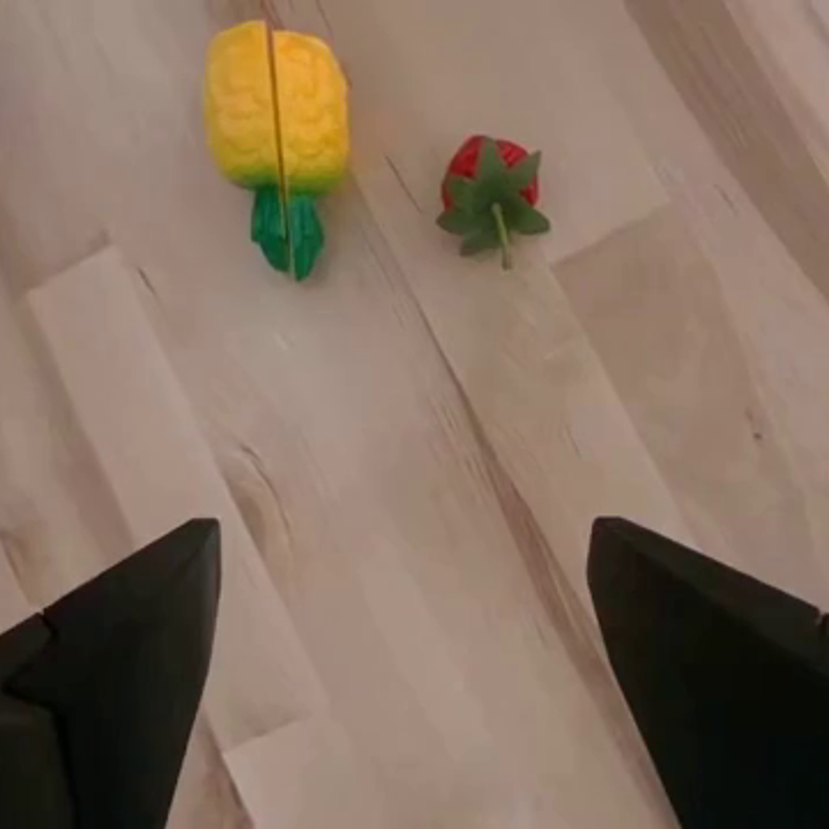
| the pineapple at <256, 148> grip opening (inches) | 1.8 |
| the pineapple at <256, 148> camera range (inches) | 9.4 |
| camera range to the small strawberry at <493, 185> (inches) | 9.3 |
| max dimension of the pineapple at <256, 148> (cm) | 6.8 |
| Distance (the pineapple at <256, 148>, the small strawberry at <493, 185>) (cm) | 7.6 |
